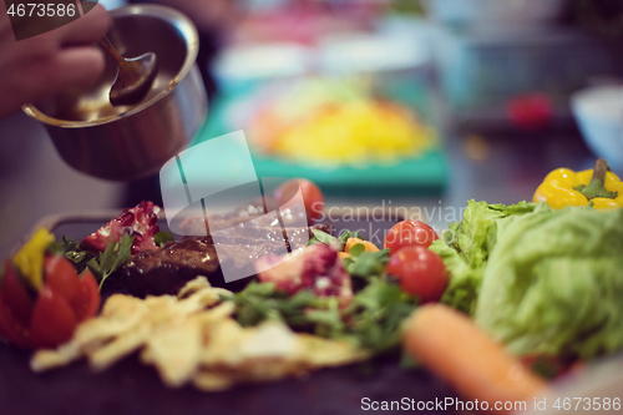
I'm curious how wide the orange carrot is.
Just about 3.0 centimeters.
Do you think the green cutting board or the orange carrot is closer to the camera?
The orange carrot is closer to the camera.
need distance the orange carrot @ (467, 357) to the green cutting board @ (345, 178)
38.1 centimeters or so.
